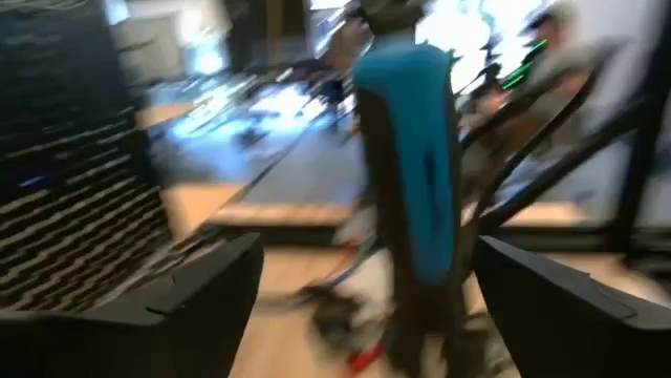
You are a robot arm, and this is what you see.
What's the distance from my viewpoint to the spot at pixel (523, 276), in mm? Roughly 82mm from the viewpoint.
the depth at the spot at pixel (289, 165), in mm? The camera is 3493mm from the spot at pixel (289, 165).
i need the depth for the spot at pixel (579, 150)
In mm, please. Somewhere near 481mm.
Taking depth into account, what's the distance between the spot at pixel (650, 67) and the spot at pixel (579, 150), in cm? My estimate is 12.2cm.
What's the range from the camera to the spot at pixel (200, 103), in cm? About 405.2cm from the camera.
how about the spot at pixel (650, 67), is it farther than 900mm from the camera No
